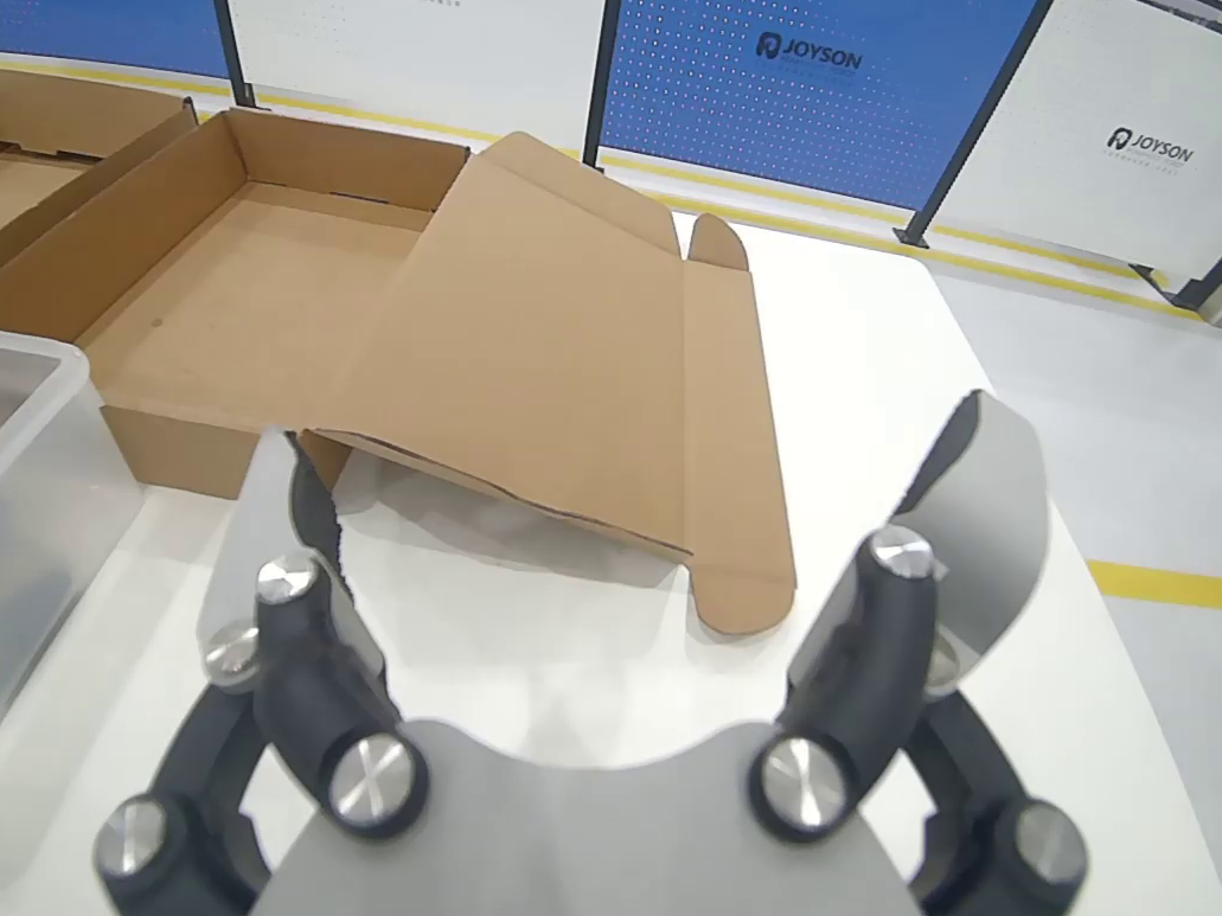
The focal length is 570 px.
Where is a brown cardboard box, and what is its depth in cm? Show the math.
Position in the image: (530, 344)
Endpoints: (49, 232), (772, 423)
Span in the image = sqrt((772 - 49)^2 + (423 - 232)^2) = 748 px
Real span ≈ 48.1 cm
Distance = focal length * real span / span in the image = 570 * 48.1 / 748 = 36.7 cm
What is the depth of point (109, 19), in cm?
212.4
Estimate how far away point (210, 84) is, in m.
2.303
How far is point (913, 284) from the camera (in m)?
0.558
